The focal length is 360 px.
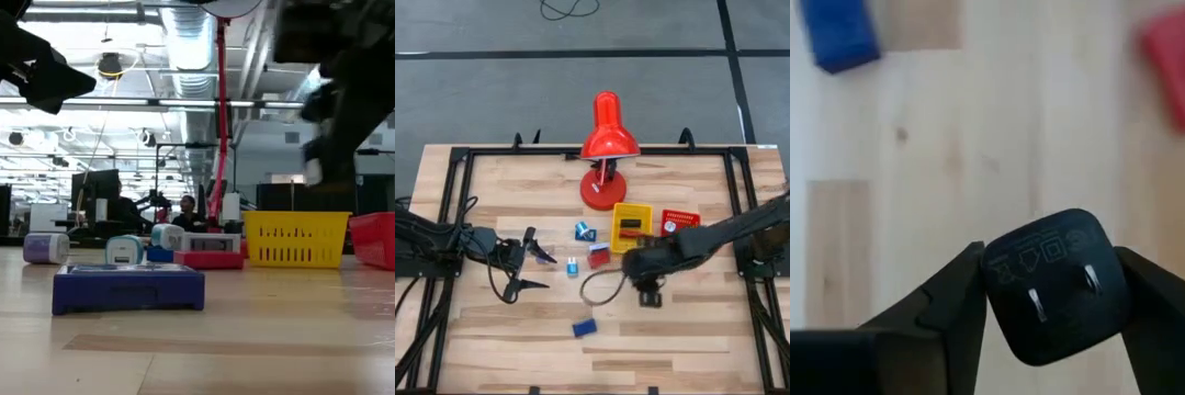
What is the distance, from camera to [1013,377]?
0.191 metres

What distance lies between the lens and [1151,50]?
0.585 ft

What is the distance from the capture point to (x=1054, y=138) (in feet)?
0.635

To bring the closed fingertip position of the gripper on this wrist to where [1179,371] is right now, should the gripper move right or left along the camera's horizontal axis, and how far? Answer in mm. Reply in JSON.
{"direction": "right", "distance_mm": 17}

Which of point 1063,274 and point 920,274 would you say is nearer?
point 1063,274

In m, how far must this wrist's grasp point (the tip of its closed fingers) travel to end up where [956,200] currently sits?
0.101

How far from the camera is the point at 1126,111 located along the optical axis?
0.618 ft

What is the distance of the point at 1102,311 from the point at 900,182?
5.89 inches

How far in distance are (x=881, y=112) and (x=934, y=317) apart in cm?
16.9

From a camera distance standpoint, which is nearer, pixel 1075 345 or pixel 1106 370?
pixel 1075 345

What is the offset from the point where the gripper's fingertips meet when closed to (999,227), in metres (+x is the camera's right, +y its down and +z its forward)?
(-0.013, -0.003, 0.088)

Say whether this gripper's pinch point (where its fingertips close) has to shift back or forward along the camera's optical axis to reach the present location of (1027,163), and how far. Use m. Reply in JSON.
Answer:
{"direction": "forward", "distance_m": 0.088}

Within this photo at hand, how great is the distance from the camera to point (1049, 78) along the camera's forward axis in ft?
0.642

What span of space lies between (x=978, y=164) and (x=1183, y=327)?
149mm

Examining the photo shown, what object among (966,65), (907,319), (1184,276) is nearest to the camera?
(907,319)

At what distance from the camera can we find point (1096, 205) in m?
0.189

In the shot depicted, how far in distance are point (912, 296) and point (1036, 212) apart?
12.8 centimetres

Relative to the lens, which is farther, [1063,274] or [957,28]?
[957,28]

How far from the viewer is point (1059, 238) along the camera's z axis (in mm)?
87

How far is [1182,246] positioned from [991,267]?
13.8 centimetres

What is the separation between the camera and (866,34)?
0.643ft

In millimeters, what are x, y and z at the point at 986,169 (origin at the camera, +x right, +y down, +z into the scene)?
(0, -15, 199)

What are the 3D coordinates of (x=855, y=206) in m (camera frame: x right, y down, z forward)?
(-0.074, 0.005, 0.209)

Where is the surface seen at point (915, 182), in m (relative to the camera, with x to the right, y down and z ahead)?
(-0.040, -0.008, 0.204)

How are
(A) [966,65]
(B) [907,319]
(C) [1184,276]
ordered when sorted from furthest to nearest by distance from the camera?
(A) [966,65], (C) [1184,276], (B) [907,319]

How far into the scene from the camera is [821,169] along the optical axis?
21.3 centimetres

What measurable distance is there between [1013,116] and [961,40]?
0.054 meters
